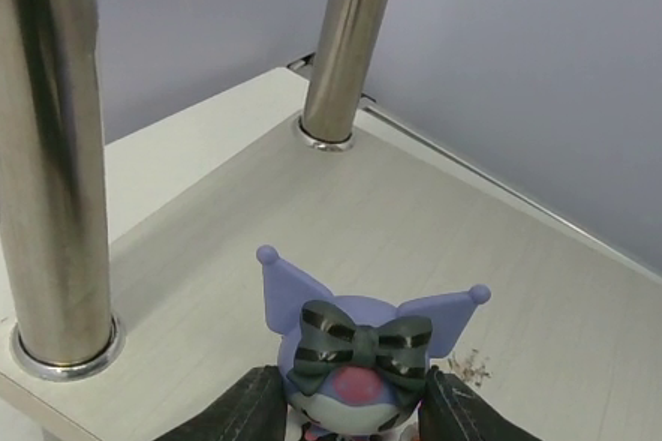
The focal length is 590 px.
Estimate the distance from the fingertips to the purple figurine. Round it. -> 2cm.
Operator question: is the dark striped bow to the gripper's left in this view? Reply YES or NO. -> NO.
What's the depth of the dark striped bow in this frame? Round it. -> 13cm.
